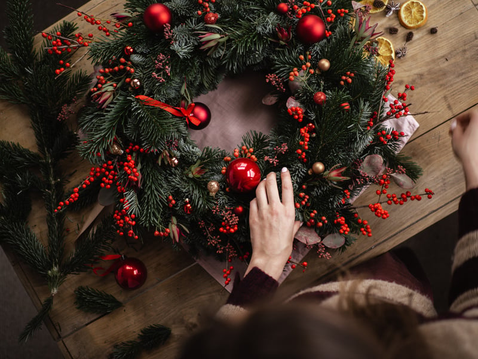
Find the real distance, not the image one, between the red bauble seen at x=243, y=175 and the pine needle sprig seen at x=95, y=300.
40.1 cm

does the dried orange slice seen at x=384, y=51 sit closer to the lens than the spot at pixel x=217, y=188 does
no

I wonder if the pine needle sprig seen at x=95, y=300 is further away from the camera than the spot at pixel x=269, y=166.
yes

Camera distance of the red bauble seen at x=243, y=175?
63.3 cm

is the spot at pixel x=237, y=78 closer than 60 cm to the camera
no

